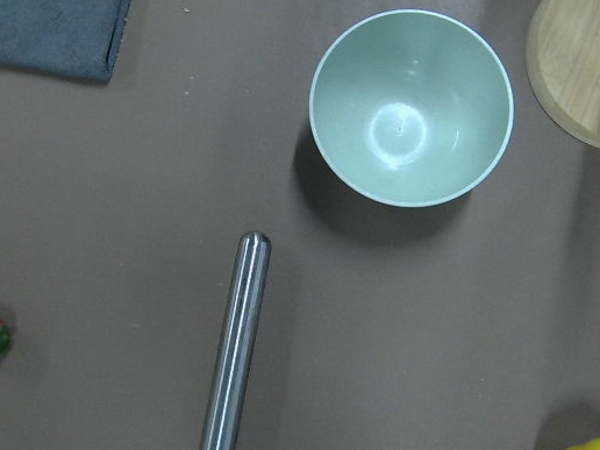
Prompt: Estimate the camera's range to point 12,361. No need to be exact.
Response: I'd estimate 16 inches.

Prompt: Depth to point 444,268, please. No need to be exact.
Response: Its depth is about 15 inches.

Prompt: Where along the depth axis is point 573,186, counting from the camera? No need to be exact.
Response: Around 16 inches.

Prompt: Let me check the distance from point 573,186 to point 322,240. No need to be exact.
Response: I'd say 8 inches.

